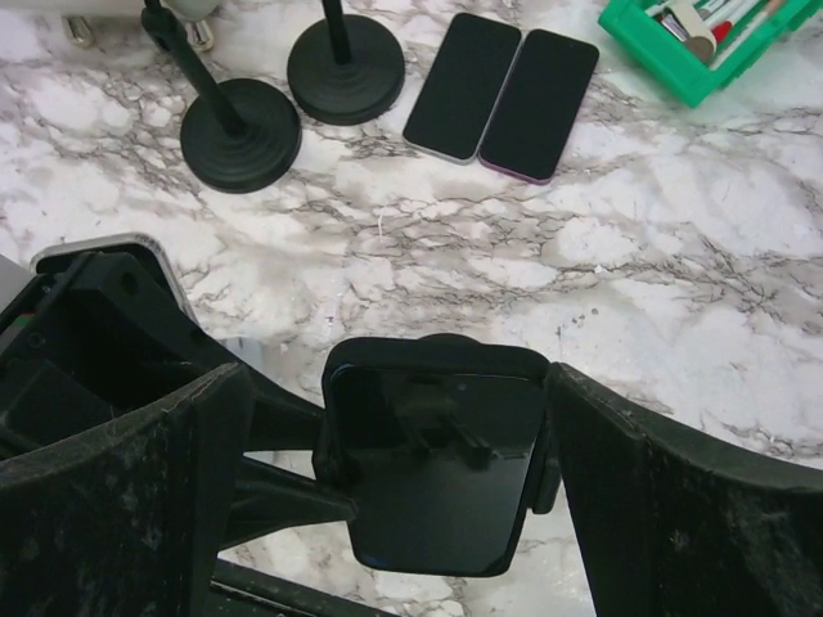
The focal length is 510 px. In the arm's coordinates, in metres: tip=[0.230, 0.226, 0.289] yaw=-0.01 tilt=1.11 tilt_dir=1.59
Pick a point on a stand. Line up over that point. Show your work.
Stand: pixel (347, 64)
Where the gripper would land: (395, 378)
Gap right in the image ≈ -0.071 m
Gap up in the image ≈ 0.314 m
Image right, in the arm's axes = (cos(yaw), sin(yaw)) = (cos(-0.01), sin(-0.01)) = (1.000, -0.010)
Image up, in the arm's axes = (-sin(yaw), cos(yaw)) = (0.010, 1.000)
Move = gap right × image right + gap up × image up = -0.071 × (1.000, -0.010) + 0.314 × (0.010, 1.000) = (-0.068, 0.315) m
New position = tip + move = (0.230, 0.226) + (-0.068, 0.315) = (0.162, 0.541) m
Distance to move = √((-0.068)² + 0.315²) = 0.322 m
Lined up before moving (within 0.02 m)? 0.322 ≥ 0.02, so no
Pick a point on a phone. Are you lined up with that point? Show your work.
Phone: pixel (453, 109)
Where the gripper would land: (395, 378)
Gap right in the image ≈ 0.024 m
Gap up in the image ≈ 0.271 m
Image right, in the arm's axes = (cos(yaw), sin(yaw)) = (cos(-0.01), sin(-0.01)) = (1.000, -0.010)
Image up, in the arm's axes = (-sin(yaw), cos(yaw)) = (0.010, 1.000)
Move = gap right × image right + gap up × image up = 0.024 × (1.000, -0.010) + 0.271 × (0.010, 1.000) = (0.027, 0.271) m
New position = tip + move = (0.230, 0.226) + (0.027, 0.271) = (0.257, 0.497) m
Distance to move = √(0.027² + 0.271²) = 0.272 m
Lined up (within 0.02 m)? 0.272 ≥ 0.02, so no
